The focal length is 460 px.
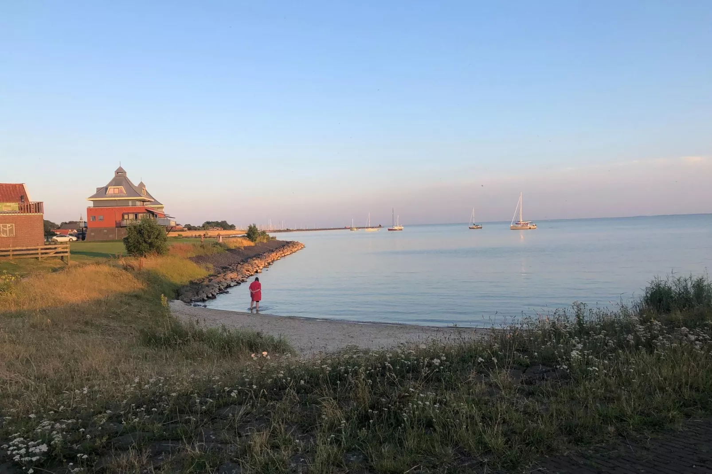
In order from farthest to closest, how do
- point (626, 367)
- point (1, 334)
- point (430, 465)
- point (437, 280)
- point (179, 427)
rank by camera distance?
point (437, 280), point (1, 334), point (626, 367), point (179, 427), point (430, 465)

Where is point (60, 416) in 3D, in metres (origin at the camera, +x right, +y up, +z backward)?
(-3.58, -2.18, -5.54)

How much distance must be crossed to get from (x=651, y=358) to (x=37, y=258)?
33883mm

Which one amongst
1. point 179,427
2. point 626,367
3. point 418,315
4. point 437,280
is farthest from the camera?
point 437,280

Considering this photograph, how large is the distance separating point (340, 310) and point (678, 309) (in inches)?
662

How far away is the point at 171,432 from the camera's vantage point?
4.96 metres

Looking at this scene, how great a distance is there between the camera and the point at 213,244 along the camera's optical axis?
2311 inches

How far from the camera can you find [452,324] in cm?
2014

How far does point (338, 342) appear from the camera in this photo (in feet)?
52.3

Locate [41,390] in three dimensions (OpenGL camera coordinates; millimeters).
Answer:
(-4539, -2207, -6574)

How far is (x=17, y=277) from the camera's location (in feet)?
63.0

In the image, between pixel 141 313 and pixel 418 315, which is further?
pixel 418 315

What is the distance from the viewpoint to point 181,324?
14.4 m

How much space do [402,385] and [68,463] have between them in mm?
3803

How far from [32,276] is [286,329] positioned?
443 inches

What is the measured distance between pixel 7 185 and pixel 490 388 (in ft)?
154

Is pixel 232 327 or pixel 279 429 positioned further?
pixel 232 327

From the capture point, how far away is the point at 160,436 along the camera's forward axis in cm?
491

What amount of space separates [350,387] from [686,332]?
19.9 feet

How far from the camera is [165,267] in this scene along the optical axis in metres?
30.8

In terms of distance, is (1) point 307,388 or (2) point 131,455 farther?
(1) point 307,388

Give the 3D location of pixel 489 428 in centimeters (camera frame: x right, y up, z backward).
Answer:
(136, -195, -464)

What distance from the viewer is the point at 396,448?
4457 mm
